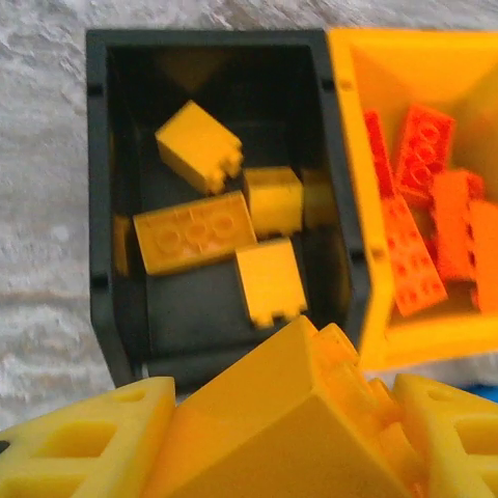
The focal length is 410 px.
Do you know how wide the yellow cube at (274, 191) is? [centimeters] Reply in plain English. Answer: Edge to edge, the yellow cube at (274, 191) spans 3 centimeters.
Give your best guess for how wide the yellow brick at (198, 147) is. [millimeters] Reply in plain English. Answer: In reality, the yellow brick at (198, 147) is 45 millimeters wide.
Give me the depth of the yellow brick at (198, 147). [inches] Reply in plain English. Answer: From the lens, the yellow brick at (198, 147) is about 9 inches away.
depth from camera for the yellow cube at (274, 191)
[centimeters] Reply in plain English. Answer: The distance between the lens and the yellow cube at (274, 191) is 24 centimeters.
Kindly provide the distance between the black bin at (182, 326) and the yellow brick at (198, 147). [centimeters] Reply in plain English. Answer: The distance of the black bin at (182, 326) from the yellow brick at (198, 147) is about 10 centimeters.
